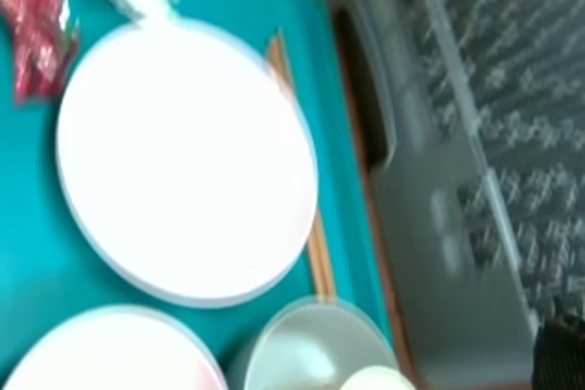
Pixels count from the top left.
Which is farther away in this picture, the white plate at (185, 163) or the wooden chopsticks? The wooden chopsticks.
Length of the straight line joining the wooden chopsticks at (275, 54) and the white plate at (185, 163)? 13.3 centimetres.
